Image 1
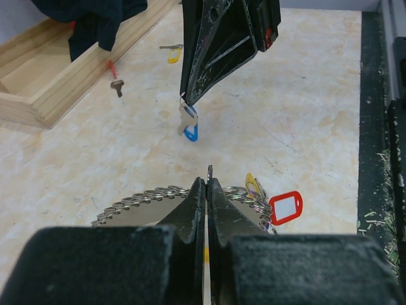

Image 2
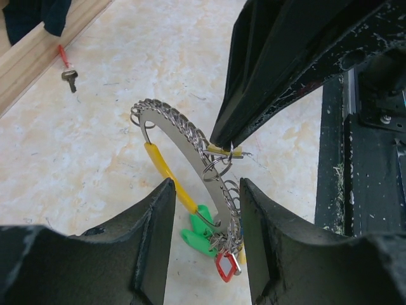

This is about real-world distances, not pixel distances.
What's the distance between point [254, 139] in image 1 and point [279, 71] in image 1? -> 167mm.
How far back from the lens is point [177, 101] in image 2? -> 379mm.
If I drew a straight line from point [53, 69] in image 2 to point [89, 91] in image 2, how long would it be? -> 87mm.
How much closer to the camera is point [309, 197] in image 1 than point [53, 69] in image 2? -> 134mm.
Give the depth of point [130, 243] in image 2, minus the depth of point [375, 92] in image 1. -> -329mm.
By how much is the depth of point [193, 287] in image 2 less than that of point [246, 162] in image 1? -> 69mm.
